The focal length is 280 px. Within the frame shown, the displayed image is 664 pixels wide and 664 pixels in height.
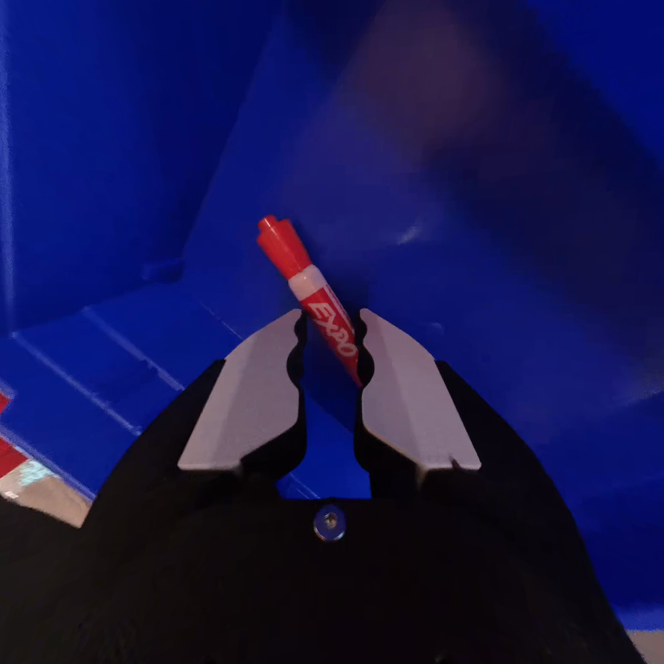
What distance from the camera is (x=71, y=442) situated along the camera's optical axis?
4.25 inches

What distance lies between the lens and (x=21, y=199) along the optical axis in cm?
8.1

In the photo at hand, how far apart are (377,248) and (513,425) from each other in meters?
0.12

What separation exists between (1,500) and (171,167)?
2.398ft

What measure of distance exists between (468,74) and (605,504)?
0.21 meters

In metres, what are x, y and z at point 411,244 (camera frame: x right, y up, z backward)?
(0.035, 0.039, -0.124)

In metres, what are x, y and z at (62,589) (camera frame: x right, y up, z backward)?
(-0.413, -0.394, -0.427)

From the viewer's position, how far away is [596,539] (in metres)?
0.14

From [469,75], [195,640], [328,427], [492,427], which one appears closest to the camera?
[195,640]

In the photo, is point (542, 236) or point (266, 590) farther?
point (542, 236)

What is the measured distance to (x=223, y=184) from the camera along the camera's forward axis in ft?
0.45

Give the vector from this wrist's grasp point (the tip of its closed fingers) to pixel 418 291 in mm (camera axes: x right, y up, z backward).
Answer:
(41, 10, 12)

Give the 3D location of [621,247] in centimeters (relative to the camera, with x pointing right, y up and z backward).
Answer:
(10.6, 3.1, -10.1)

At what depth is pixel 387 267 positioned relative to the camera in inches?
5.18

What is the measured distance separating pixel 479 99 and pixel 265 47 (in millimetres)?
82

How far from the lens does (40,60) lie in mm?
63

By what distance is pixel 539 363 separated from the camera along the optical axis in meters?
0.13

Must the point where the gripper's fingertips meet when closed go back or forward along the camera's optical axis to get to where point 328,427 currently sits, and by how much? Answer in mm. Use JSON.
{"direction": "forward", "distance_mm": 39}

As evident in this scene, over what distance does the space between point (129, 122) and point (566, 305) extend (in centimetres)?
17.3

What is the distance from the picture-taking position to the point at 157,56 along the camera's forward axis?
3.18 inches

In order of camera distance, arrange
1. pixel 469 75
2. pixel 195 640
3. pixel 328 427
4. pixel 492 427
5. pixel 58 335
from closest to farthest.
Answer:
pixel 195 640
pixel 492 427
pixel 469 75
pixel 58 335
pixel 328 427

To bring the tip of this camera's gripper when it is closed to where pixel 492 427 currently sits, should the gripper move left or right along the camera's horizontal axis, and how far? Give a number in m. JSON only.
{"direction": "right", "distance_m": 0.042}

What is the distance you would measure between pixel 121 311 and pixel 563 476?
0.26m

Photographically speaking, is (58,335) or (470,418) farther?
(58,335)

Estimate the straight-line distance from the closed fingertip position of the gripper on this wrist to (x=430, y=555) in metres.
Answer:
0.11

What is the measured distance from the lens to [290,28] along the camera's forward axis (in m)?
0.10
